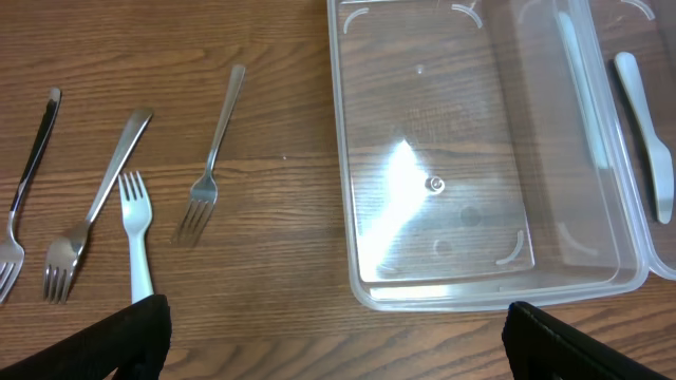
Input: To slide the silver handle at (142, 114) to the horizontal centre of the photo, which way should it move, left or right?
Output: right
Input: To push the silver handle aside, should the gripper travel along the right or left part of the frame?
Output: left
